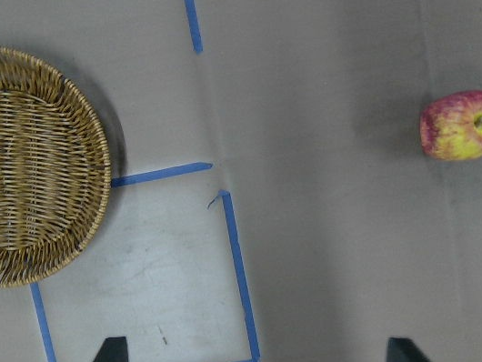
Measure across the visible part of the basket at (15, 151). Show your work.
Actual span ≈ 24.0 cm
Endpoints: (15, 51), (15, 286)
Span in the image = 286 - 51 = 235 px
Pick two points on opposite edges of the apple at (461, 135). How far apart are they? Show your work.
Actual span ≈ 6.3 cm
Endpoints: (461, 92), (461, 159)
Span in the image = 159 - 92 = 67 px
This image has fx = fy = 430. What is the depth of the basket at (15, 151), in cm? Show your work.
Distance = focal length * actual span / span in the image = 430 * 24.0 / 235 = 43.9 cm
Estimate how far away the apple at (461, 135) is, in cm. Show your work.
Distance = focal length * actual span / span in the image = 430 * 6.3 / 67 = 40.4 cm
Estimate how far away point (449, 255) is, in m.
0.468
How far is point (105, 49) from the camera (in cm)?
45.1
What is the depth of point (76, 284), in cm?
48.4
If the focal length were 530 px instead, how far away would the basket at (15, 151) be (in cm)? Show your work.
Distance = focal length * actual span / span in the image = 530 * 24.0 / 235 = 54.1 cm
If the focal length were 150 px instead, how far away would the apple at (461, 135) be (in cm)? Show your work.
Distance = focal length * actual span / span in the image = 150 * 6.3 / 67 = 14.1 cm
